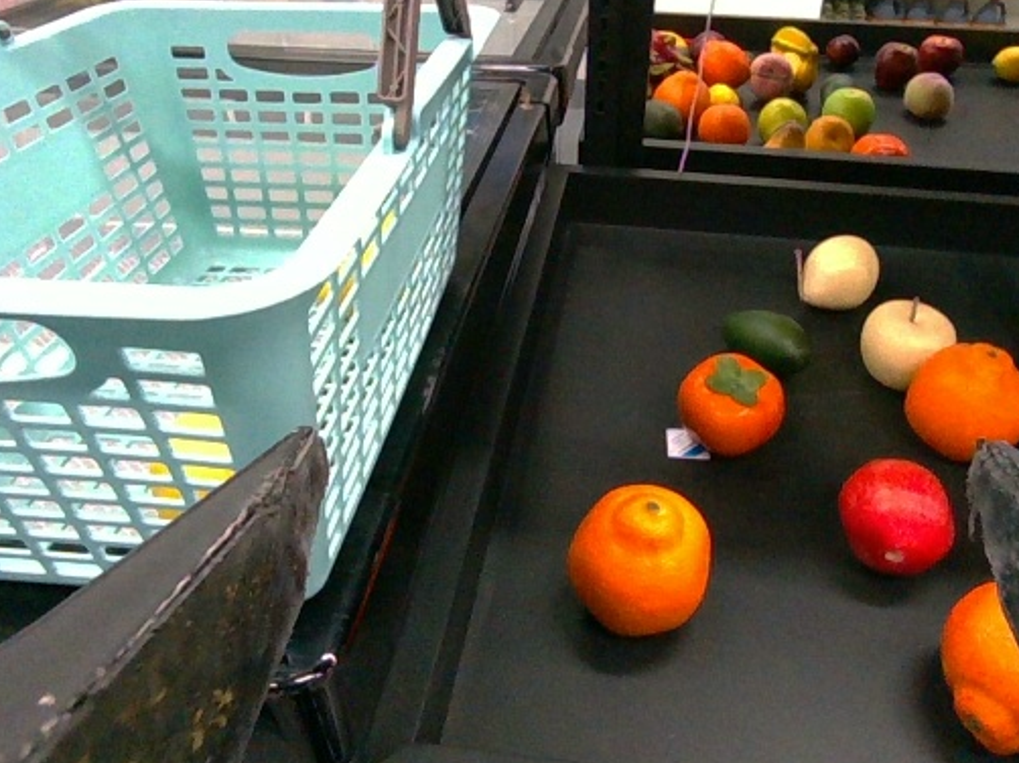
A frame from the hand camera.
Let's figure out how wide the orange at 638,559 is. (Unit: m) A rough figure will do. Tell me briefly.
Around 0.09 m across.
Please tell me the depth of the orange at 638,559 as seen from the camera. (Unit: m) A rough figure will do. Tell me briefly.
Estimated at 0.48 m.
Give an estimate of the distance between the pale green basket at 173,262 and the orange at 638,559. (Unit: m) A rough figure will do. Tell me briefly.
Close to 0.40 m.
